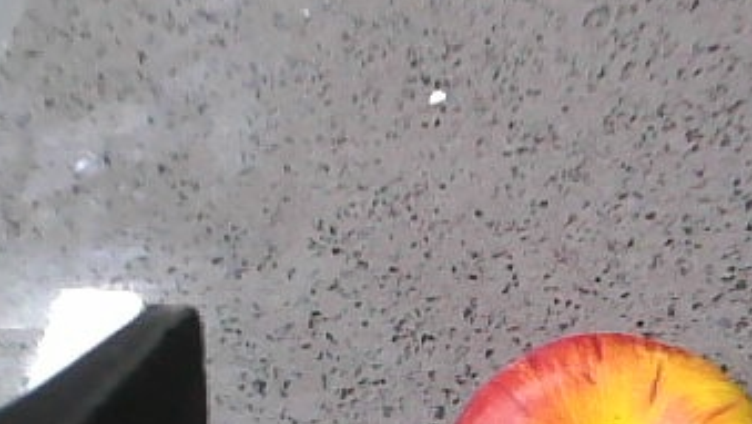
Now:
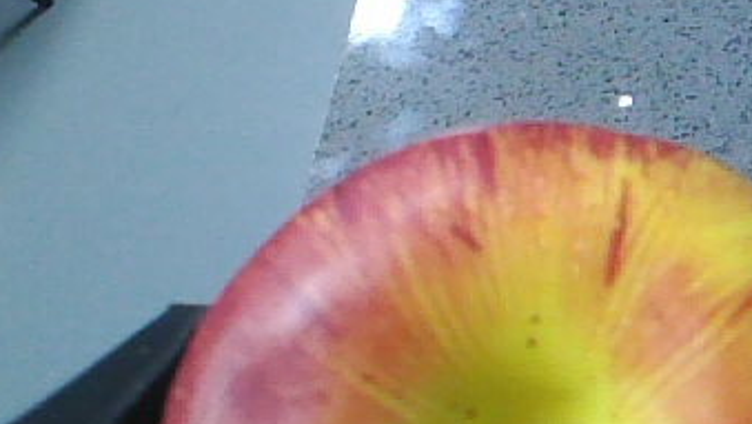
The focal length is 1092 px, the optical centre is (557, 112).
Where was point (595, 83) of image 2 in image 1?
[396, 67]
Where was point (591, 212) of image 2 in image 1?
moved
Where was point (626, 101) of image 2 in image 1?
[440, 95]
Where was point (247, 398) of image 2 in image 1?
moved
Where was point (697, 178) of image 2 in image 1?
moved
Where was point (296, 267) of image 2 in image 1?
moved
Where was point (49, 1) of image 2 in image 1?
out of view
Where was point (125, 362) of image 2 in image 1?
on the gripper
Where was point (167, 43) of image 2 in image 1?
out of view
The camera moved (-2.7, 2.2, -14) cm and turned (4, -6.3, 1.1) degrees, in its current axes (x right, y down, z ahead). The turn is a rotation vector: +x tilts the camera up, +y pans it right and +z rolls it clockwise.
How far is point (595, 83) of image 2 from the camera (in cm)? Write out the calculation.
In image 1: (396, 67)
Lens distortion: small
Corrected for the turn = (396, 67) rotated by (-4, 6.3, -1.1) degrees = (517, 145)
Shift in x = 517 - 595 = -78 px
Pixels from centre = 517 - 557 = -40 px
Depth = (focal length × move right - pixels from centre × move ahead) / shift = (1092 × (-2.7) - (-40) × (-14)) / (-78) = (-2948.4 - 560) / (-78) = -3508.4 / (-78) = 45.0 cm
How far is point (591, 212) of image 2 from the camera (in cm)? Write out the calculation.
In image 1: it moved, so can't triangulate
Depth by eye ≈ 9.8 cm
